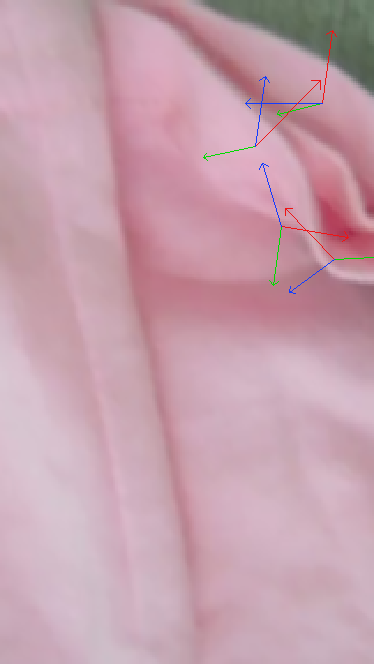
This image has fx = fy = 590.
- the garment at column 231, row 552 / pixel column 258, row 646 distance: 2.2 centimetres.
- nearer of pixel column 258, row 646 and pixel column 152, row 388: Pixel column 152, row 388.
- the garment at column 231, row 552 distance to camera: 11.4 centimetres.
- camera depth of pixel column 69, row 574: 11.5 centimetres.
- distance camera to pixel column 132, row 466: 10.5 centimetres.
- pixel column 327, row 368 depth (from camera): 9.4 centimetres.
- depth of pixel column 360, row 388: 9.4 centimetres.
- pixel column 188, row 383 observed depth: 10.0 centimetres.
